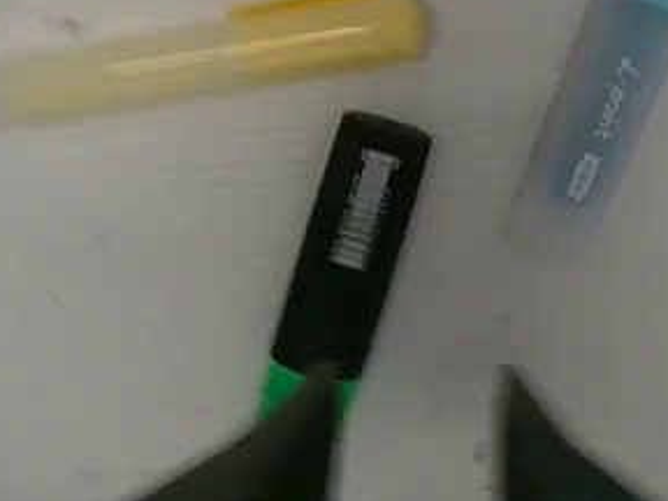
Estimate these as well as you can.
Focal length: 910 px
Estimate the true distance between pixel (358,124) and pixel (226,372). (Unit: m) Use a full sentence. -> Measured in 3D, the distance from pixel (358,124) to pixel (226,372) is 0.090 m.
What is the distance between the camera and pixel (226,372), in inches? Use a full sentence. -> Along the camera's viewing axis, pixel (226,372) is 10.9 in out.
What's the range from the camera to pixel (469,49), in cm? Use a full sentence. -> The distance from the camera to pixel (469,49) is 23.0 cm.
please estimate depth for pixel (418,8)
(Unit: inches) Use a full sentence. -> Pixel (418,8) has a depth from the camera of 8.9 in.
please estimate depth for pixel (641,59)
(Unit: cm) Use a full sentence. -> From the viewpoint of this photo, pixel (641,59) is 21.5 cm away.
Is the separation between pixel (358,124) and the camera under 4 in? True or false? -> False.
